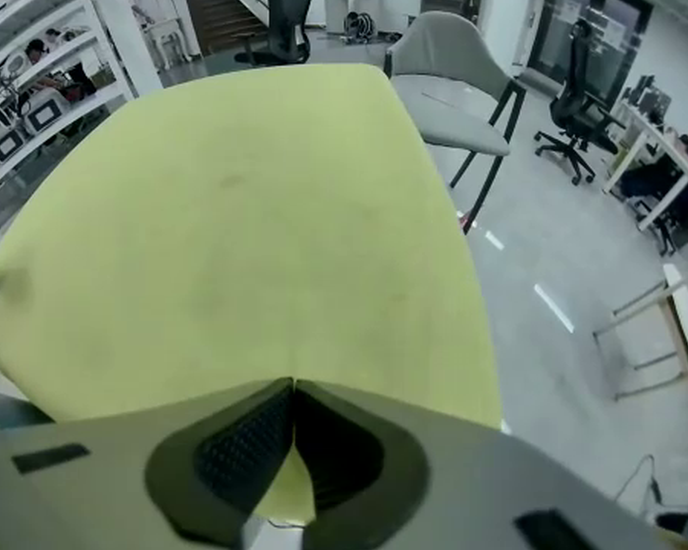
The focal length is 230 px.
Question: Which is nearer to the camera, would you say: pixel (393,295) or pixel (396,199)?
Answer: Pixel (393,295)

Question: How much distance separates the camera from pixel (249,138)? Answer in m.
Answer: 0.219 m

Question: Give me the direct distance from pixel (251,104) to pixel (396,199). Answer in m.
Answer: 0.271 m

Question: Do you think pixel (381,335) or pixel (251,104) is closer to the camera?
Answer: Pixel (381,335)

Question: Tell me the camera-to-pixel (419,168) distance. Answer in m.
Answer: 0.197 m

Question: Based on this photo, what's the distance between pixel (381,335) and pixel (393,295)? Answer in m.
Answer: 0.025 m

